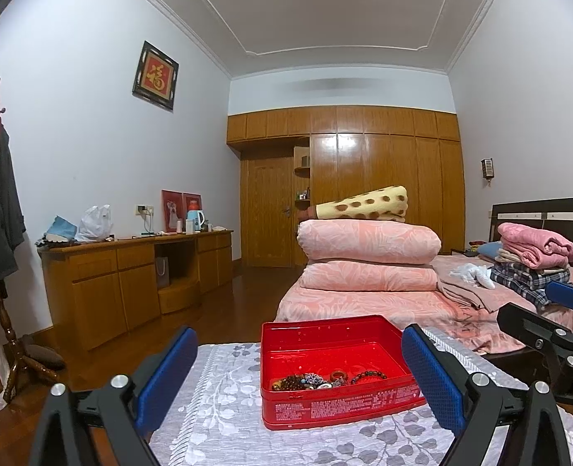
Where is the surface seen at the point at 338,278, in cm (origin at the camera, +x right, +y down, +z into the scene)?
(22.4, 19.4, 106.5)

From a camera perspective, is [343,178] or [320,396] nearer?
[320,396]

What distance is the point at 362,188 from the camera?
11.060 ft

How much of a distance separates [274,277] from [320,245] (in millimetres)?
2331

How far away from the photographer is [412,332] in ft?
0.30

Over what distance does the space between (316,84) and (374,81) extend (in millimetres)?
907

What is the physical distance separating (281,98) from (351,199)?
10.329 feet

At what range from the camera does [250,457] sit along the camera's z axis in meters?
0.20

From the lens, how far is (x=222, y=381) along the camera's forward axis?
1.187ft

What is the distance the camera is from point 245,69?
3.53 metres

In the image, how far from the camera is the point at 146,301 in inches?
62.55

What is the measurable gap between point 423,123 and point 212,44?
324.2cm

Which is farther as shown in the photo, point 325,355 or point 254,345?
point 254,345

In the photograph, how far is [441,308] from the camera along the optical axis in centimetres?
82.1

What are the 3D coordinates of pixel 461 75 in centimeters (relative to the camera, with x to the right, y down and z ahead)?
(250.6, -241.9, 254.7)

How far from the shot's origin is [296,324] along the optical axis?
1.569 feet

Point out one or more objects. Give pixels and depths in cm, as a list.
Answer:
- open red tin box [333,370]: 40.2 cm
